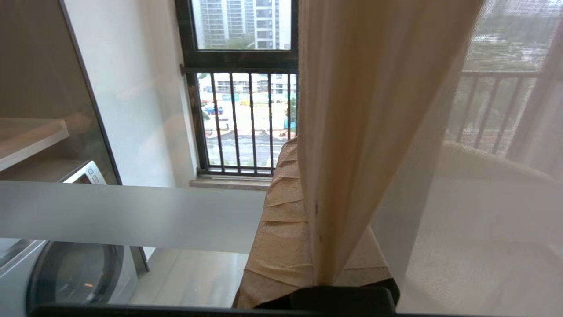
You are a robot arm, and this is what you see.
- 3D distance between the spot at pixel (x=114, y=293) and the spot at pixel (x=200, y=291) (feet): 1.3
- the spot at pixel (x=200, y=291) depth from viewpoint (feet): 4.9
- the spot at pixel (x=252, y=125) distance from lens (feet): 5.9
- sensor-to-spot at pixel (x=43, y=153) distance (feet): 3.7
